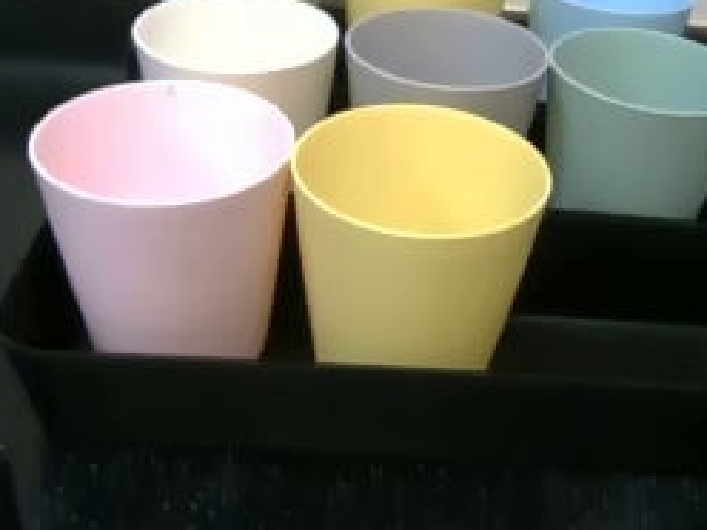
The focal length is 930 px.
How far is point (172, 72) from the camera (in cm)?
32.1
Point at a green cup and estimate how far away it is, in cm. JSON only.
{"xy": [620, 172], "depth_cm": 33.3}
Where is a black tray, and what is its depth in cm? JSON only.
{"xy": [677, 357], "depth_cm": 33.9}
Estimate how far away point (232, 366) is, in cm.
25.9
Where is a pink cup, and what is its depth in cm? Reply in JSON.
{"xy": [158, 155], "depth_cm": 30.5}
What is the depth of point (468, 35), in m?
0.369
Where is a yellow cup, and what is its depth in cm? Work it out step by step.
Location: (423, 183)
Endpoints: (411, 366), (425, 107)
Apparent size = √((425 − 411)² + (366 − 107)²) = 259 px
Physical size ≈ 8.2 cm
Depth = focal length × physical size ÷ apparent size = 930 × 8.2 ÷ 259 = 29.4 cm
